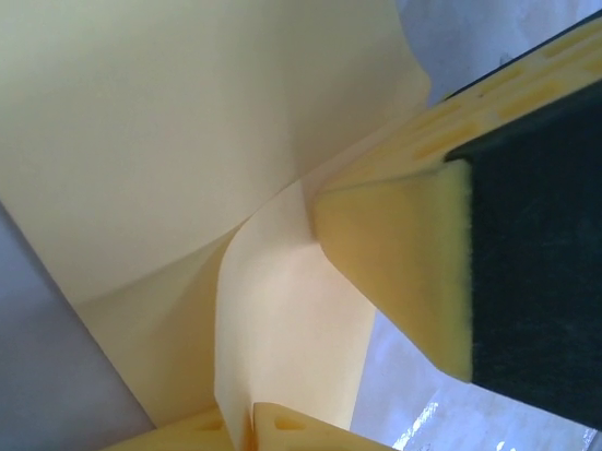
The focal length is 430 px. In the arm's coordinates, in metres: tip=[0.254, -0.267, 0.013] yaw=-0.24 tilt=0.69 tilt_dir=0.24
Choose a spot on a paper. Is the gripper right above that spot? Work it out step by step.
Paper: pixel (176, 142)
Spot straight below the gripper: (248, 421)
Error right in the picture ≈ -0.016 m
Error up in the picture ≈ 0.059 m
Picture right, in the arm's axes = (cos(yaw), sin(yaw)) = (cos(-0.24), sin(-0.24)) = (0.971, -0.238)
Picture up, in the arm's axes = (-sin(yaw), cos(yaw)) = (0.238, 0.971)
Move = error right × picture right + error up × picture up = -0.016 × (0.971, -0.238) + 0.059 × (0.238, 0.971) = (-0.001, 0.061) m
Target = tip + move = (0.254, -0.267) + (-0.001, 0.061) = (0.253, -0.206) m
Length of the move = √((-0.001)² + 0.061²) = 0.061 m
Lined up (within 0.02 m)? 0.061 ≥ 0.02, so no
